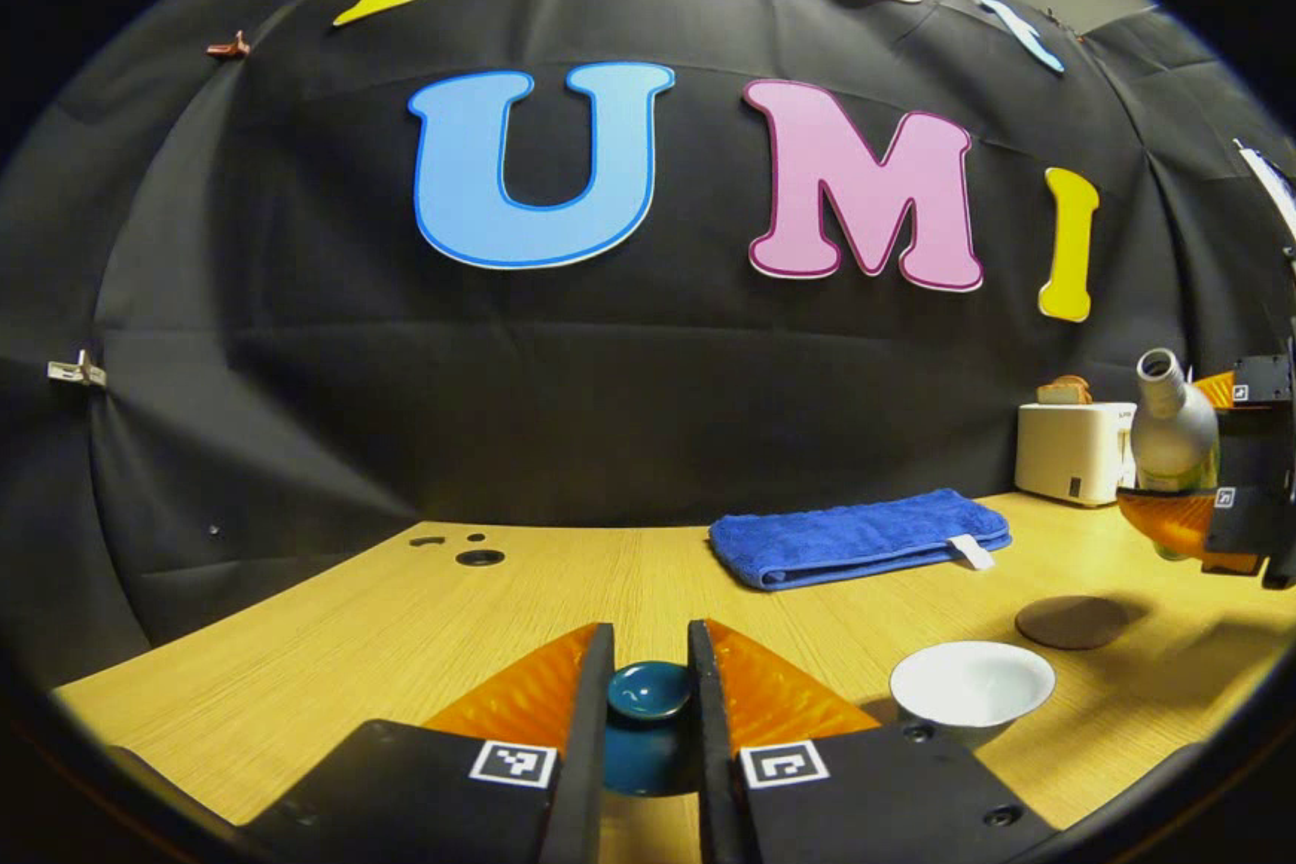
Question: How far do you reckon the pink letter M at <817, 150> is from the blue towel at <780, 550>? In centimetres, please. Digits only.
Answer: 54.7

